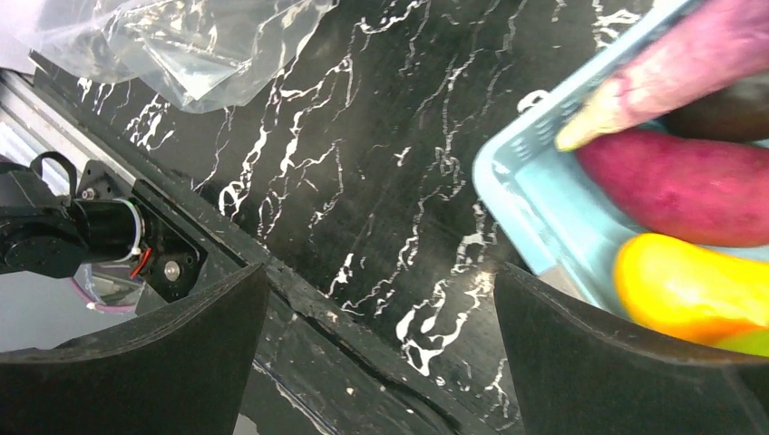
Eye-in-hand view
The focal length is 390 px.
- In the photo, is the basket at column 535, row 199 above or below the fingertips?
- above
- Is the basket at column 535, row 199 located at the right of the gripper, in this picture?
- yep
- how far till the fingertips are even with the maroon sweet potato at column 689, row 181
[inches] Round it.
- 2 in
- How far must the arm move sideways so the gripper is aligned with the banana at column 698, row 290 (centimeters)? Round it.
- 15 cm right
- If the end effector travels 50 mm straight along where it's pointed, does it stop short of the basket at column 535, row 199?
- yep
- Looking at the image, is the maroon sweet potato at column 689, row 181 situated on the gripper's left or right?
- right
